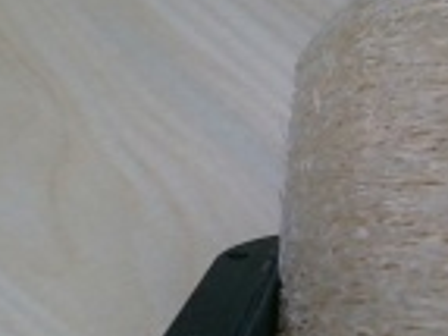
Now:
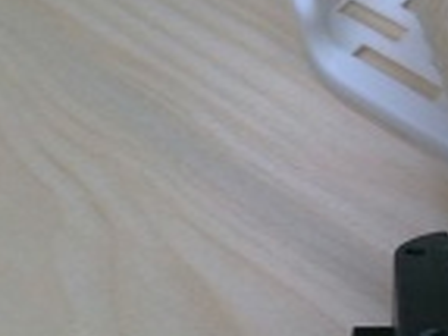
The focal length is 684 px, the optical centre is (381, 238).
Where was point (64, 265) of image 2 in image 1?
[142, 261]
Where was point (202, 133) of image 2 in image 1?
[278, 148]
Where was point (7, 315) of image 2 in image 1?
[87, 303]
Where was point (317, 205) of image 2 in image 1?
hidden
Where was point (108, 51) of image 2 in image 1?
[190, 53]
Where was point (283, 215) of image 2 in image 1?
hidden
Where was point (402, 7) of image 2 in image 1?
out of view
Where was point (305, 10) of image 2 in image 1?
hidden
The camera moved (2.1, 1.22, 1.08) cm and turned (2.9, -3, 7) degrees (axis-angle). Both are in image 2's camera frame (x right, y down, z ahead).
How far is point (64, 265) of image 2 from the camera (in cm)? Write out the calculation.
Same point in image 1: (142, 261)
Lens distortion: small
With the camera's turn undone = (142, 261) rotated by (-2.9, 3, -7) degrees = (187, 321)
Parallax in x = 187 − 64 = 123 px
Pixels from centre = 187 − 381 = -194 px
Depth = (focal length × move right − pixels from centre × move ahead) / parallax = (684 × 2.1 − (-194) × 1.08) / 123 = (1436.4 − (-209.52)) / 123 = 1645.92 / 123 = 13.4 cm
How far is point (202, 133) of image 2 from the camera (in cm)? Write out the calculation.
Same point in image 1: (278, 148)
Lens distortion: small
With the camera's turn undone = (278, 148) rotated by (-2.9, 3, -7) degrees = (307, 194)
Parallax in x = 307 − 202 = 105 px
Pixels from centre = 307 − 381 = -74 px
Depth = (focal length × move right − pixels from centre × move ahead) / parallax = (684 × 2.1 − (-74) × 1.08) / 105 = (1436.4 − (-79.92)) / 105 = 1516.32 / 105 = 14.4 cm
